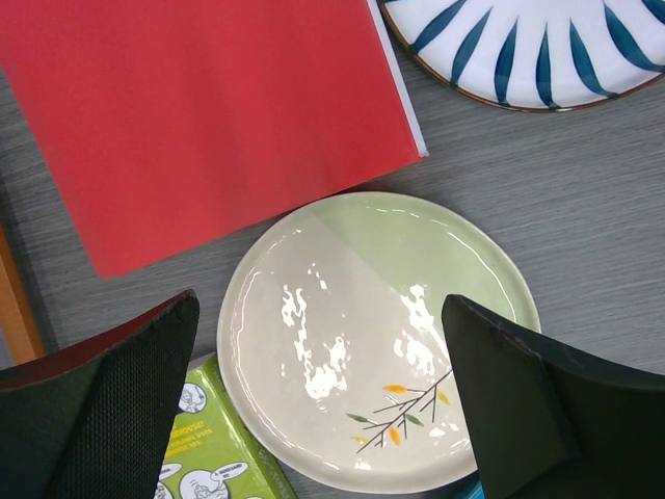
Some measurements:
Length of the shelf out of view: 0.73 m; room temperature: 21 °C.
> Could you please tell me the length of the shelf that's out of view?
The shelf is 0.73 m long.
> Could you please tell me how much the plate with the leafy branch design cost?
Can't tell from the photo.
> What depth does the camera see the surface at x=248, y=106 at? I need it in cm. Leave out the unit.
25.1
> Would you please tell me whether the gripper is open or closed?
The gripper is open.
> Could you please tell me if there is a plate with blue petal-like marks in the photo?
Yes, there is a plate with blue petal-like marks.
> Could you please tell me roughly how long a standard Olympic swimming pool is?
A standard Olympic swimming pool is 50 metres long.
